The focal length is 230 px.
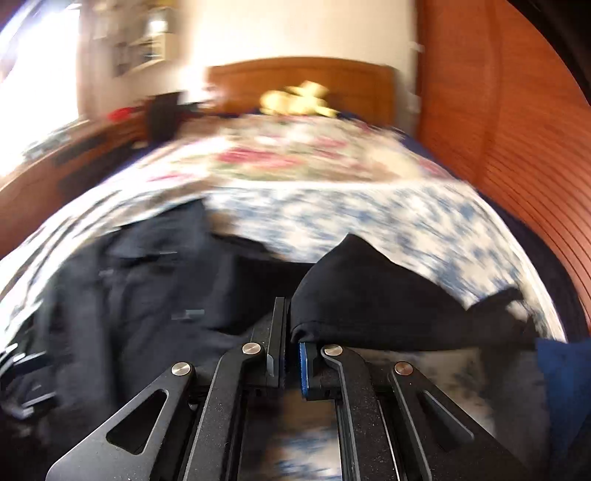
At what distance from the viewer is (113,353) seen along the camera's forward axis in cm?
19.3

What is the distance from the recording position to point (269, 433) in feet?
0.499

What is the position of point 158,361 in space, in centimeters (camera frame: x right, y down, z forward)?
(-14.3, 12.7, 19.7)

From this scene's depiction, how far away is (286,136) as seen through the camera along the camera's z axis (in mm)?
1115

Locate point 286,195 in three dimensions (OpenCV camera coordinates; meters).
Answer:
(-0.006, -0.114, 0.508)

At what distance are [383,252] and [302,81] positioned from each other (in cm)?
152.6

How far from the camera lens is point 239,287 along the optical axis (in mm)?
261

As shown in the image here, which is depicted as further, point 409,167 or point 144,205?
point 409,167

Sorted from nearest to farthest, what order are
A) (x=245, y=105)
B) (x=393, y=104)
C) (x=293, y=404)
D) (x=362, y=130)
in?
(x=293, y=404), (x=362, y=130), (x=393, y=104), (x=245, y=105)

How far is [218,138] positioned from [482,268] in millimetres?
1236

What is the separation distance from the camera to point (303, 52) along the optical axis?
1.233m

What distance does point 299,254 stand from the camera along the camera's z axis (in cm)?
35.1

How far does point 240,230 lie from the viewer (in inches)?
16.14

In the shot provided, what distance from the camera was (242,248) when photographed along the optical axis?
33.1 centimetres

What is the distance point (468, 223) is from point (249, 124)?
1.258 m

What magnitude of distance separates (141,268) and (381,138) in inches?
45.85

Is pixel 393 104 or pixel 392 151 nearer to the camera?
pixel 392 151

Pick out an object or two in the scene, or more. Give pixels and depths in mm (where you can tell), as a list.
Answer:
- jacket (147,296): 272 mm
- sleeve (369,296)
